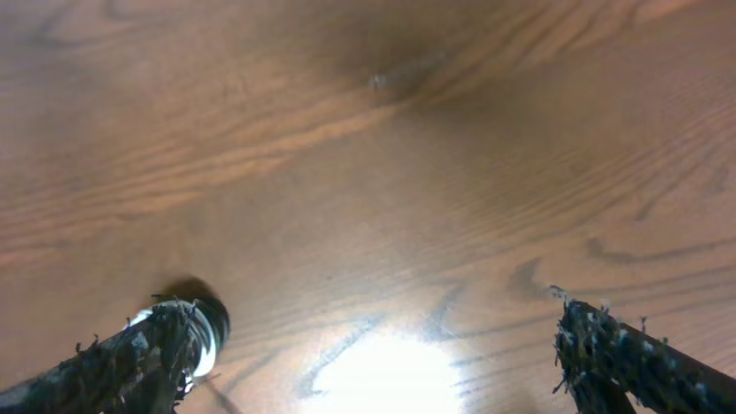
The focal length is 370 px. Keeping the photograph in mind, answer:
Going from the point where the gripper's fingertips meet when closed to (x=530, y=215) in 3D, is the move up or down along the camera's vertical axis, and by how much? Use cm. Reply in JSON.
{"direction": "up", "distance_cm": 2.5}

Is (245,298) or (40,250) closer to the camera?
(245,298)

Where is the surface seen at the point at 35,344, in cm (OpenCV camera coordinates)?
(-35.8, 15.1, 40.2)

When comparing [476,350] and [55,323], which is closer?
[476,350]

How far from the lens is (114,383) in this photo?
69 millimetres

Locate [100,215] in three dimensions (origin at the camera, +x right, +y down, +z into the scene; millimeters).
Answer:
(-291, 12, 408)

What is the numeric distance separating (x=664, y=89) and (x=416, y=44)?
246 millimetres

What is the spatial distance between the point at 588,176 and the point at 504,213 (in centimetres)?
8.8

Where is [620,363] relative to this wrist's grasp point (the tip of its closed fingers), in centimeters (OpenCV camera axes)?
(5.1, -0.3, -2.1)

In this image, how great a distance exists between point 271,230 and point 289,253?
0.030 m

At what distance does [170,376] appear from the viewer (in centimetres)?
8.7

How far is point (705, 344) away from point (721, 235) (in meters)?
0.101

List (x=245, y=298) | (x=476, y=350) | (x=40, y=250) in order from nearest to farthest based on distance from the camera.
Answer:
1. (x=476, y=350)
2. (x=245, y=298)
3. (x=40, y=250)

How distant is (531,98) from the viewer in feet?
1.222

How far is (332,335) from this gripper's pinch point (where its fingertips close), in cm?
29.4

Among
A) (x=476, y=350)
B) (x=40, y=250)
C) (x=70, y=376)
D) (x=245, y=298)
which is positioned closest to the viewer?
(x=70, y=376)

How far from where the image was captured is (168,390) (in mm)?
86

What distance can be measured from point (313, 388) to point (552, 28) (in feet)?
1.429

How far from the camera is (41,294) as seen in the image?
0.406m

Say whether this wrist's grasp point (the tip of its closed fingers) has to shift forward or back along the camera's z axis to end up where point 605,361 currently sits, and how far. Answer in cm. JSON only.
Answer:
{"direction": "back", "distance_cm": 1.7}

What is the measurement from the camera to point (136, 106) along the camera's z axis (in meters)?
0.415

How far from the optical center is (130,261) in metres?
0.400

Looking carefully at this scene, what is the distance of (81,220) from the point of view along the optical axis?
410mm

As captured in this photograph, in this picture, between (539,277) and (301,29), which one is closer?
(539,277)

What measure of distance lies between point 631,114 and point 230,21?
1.411 ft

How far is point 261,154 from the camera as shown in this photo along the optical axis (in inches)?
15.57

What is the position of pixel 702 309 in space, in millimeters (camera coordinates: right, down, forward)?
(310, 96, 340)
